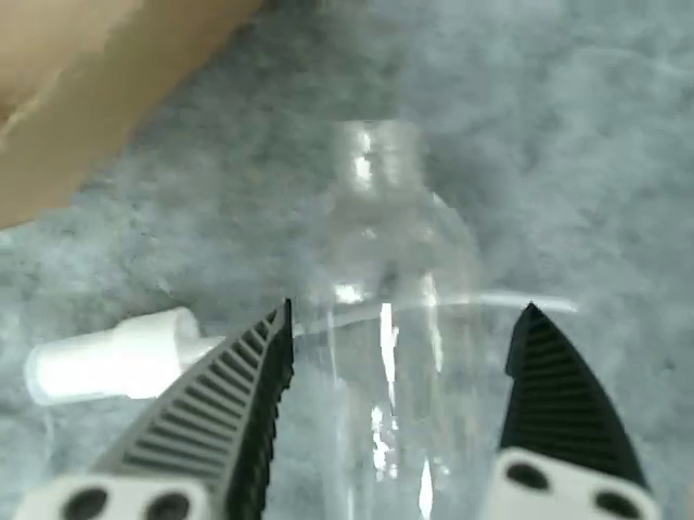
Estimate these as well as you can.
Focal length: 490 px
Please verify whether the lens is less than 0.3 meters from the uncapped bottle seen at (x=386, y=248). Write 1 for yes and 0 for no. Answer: 1
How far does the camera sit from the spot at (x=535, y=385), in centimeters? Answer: 9.6 centimeters from the camera.
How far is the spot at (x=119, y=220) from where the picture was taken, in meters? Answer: That's 0.137 meters.
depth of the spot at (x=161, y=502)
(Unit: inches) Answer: Close to 2.8 inches.
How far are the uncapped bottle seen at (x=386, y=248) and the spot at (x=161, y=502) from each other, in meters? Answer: Best guess: 0.087 meters.
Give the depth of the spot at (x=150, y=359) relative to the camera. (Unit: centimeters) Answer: Maybe 12.4 centimeters.
